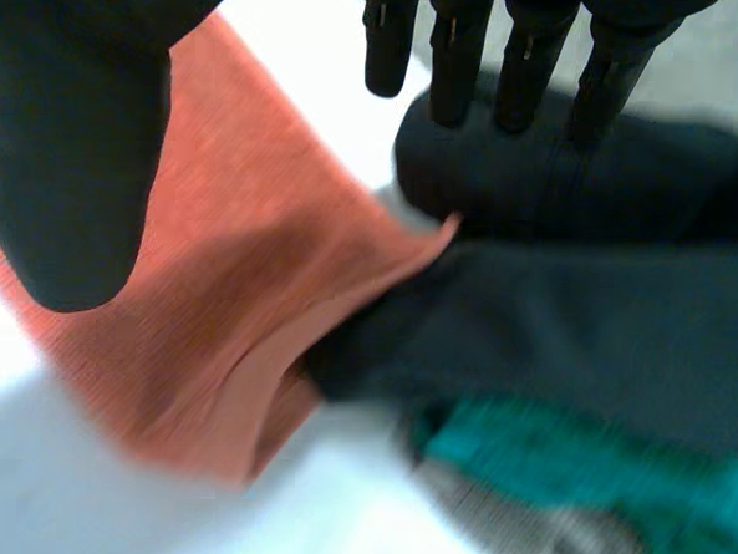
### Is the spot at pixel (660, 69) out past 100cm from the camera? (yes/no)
No

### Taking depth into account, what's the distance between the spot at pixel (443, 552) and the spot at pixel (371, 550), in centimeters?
3.9cm

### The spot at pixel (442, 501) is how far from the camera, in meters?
0.225m

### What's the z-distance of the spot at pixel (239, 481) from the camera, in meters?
0.176m

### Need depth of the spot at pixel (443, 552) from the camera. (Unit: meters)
0.212m

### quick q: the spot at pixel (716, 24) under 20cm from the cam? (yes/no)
No

